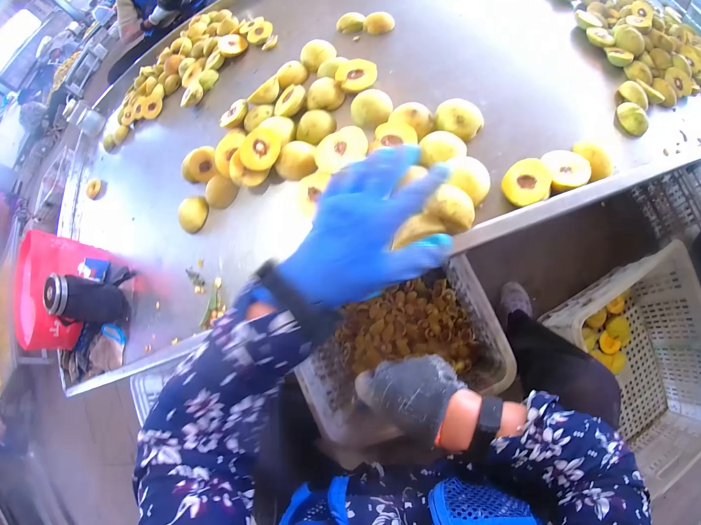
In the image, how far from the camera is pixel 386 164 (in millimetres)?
259

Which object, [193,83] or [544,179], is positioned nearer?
[544,179]

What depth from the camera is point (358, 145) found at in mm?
395

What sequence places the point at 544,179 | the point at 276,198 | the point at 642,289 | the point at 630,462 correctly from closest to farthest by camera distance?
the point at 630,462 < the point at 544,179 < the point at 276,198 < the point at 642,289

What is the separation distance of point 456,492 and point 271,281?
24.5 centimetres

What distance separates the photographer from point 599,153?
0.993 feet

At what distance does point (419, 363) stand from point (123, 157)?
2.937 feet

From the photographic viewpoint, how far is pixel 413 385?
283mm

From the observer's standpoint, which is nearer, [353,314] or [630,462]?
[630,462]

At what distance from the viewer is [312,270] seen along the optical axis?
0.23 m

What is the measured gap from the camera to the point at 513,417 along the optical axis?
0.749 ft

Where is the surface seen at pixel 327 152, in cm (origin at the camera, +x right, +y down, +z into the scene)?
(-3.3, -15.2, 40.3)

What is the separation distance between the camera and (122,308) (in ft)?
1.72

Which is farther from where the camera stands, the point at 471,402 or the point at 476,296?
the point at 476,296

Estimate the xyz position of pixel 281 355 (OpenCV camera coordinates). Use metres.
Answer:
(-0.052, 0.069, 0.218)

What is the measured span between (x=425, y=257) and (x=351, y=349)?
0.53m

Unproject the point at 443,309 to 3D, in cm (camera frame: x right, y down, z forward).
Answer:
(21.8, 11.0, 69.1)

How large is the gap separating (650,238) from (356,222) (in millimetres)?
917

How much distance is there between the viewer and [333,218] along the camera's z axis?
9.62 inches

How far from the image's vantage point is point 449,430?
0.24 meters

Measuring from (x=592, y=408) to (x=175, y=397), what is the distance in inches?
15.68

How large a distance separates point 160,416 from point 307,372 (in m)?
0.36

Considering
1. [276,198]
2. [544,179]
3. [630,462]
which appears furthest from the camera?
[276,198]
